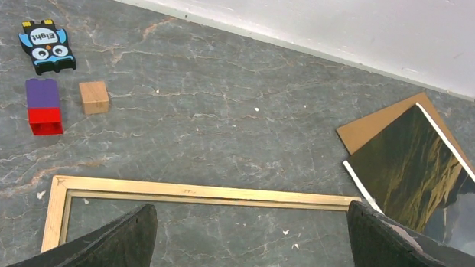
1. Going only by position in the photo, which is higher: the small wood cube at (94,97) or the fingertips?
the small wood cube at (94,97)
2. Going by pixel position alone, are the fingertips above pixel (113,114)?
no
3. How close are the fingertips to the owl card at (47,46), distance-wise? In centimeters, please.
41.7
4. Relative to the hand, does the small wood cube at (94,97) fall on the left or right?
left
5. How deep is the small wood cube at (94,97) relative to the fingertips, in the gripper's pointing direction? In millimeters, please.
251
